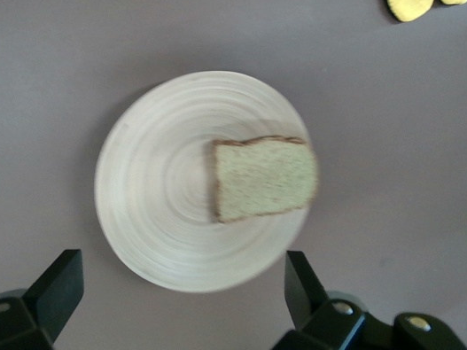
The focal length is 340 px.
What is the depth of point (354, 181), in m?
0.571
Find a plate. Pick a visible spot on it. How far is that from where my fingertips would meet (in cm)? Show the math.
Where the fingertips would meet: at (184, 271), depth ≈ 16.4 cm
Plate: at (154, 177), depth ≈ 45.4 cm
Forward = object depth − fingertip depth = 45.4 − 16.4 = 29.0 cm
Right of the fingertips ≈ -5.7 cm
Down from the fingertips ≈ -1.4 cm
Total distance = √(forward² + right² + down²) = √(29.0² + (-5.7)² + (-1.4)²) = 29.6 cm
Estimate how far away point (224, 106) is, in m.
0.461
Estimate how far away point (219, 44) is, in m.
0.465
